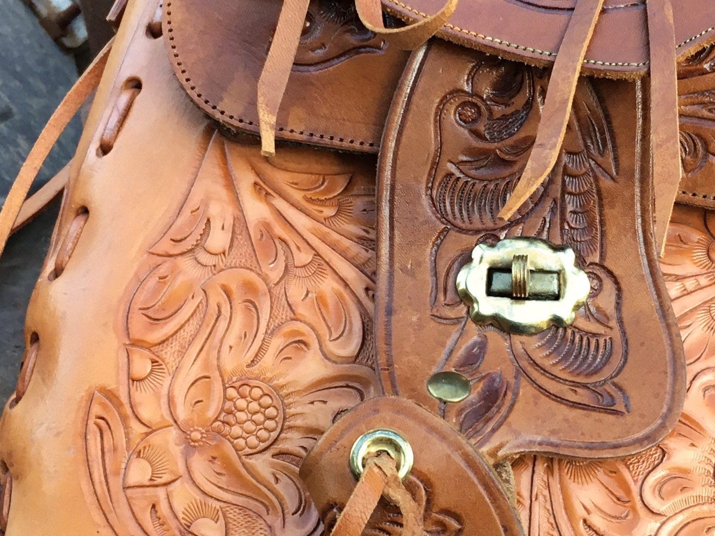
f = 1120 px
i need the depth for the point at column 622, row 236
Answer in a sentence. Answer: The point at column 622, row 236 sits about 30.0 centimetres away.
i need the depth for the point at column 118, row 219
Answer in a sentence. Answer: The point at column 118, row 219 sits about 32.2 centimetres away.
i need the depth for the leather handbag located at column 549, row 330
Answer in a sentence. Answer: The leather handbag located at column 549, row 330 sits about 29.5 centimetres away.
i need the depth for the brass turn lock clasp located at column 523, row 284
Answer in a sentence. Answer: The brass turn lock clasp located at column 523, row 284 sits about 29.2 centimetres away.
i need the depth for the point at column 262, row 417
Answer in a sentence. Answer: The point at column 262, row 417 sits about 30.4 centimetres away.
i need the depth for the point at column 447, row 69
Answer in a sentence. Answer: The point at column 447, row 69 sits about 30.8 centimetres away.
